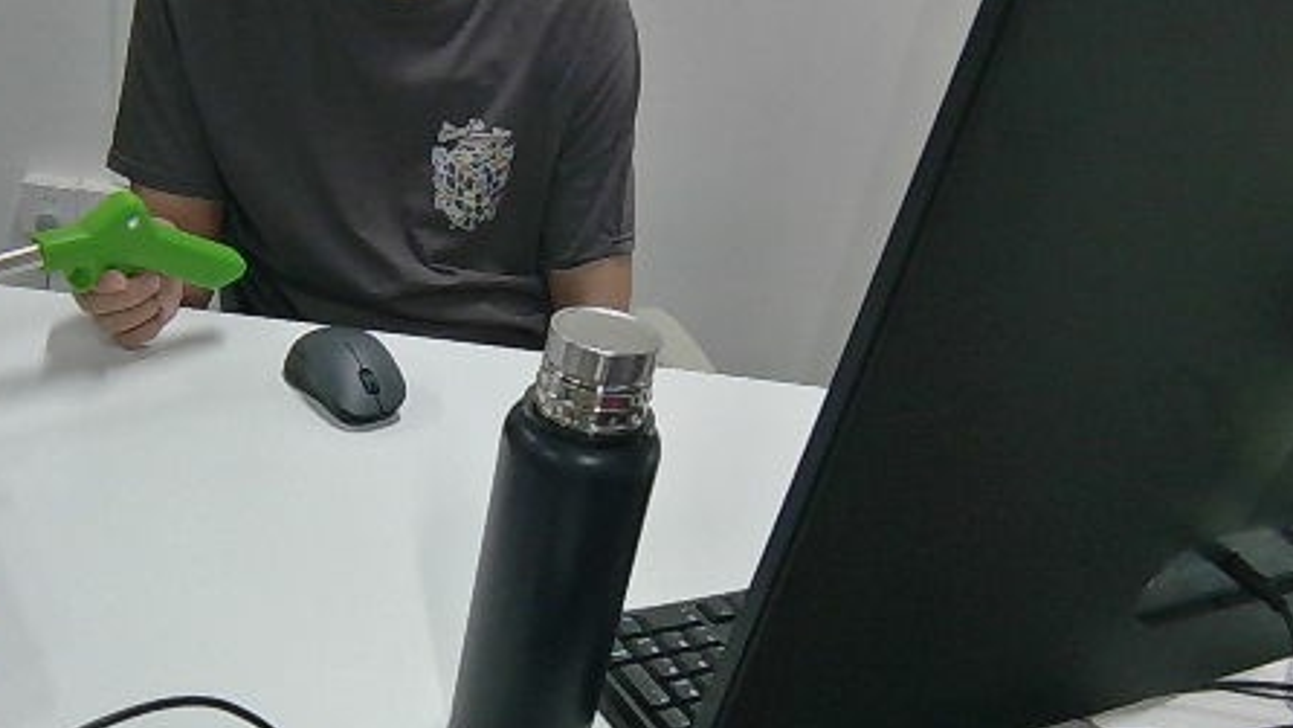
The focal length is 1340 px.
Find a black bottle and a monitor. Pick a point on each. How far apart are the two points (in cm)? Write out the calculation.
Black bottle: pixel (578, 465), depth ≈ 56.1 cm
Monitor: pixel (1143, 349), depth ≈ 40.9 cm
Offset in the image plane ≈ 16.8 cm
Depth offset = 56.1 − 40.9 = 15.2 cm
Total distance = √(offset in the image plane² + depth offset²) = √(16.8² + 15.2²) = 22.7 cm
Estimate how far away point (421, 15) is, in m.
1.161
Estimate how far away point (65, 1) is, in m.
2.061
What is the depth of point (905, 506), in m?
0.410
